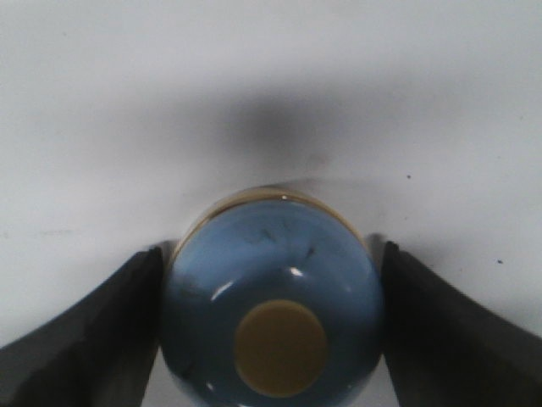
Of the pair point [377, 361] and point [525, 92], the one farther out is point [525, 92].
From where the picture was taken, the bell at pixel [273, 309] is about 0.086 m away.
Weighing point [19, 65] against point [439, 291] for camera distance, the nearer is point [439, 291].
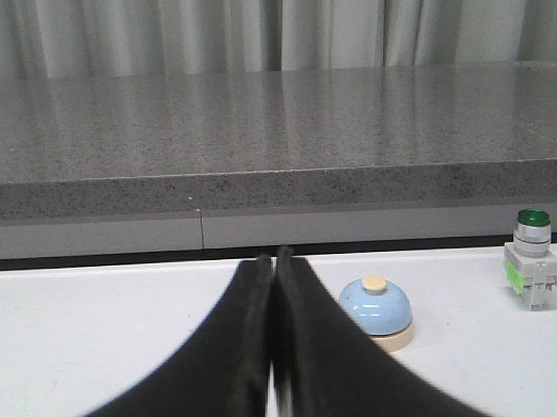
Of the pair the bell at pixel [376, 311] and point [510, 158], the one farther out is point [510, 158].
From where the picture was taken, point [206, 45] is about 1.075 m away.
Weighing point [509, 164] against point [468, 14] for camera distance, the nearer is point [509, 164].
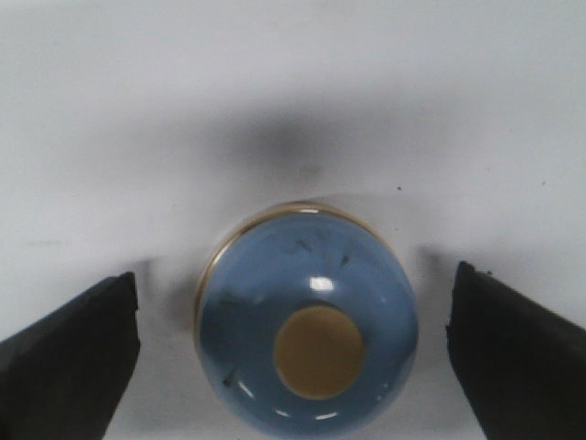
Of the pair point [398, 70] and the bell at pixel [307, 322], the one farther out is point [398, 70].
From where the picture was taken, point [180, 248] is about 0.141 m away.
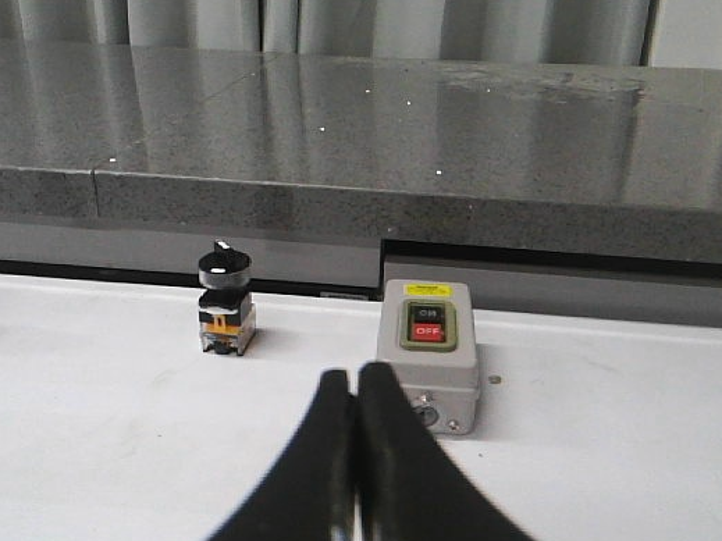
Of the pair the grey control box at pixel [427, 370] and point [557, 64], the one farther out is point [557, 64].
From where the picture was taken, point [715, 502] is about 0.363 m away.
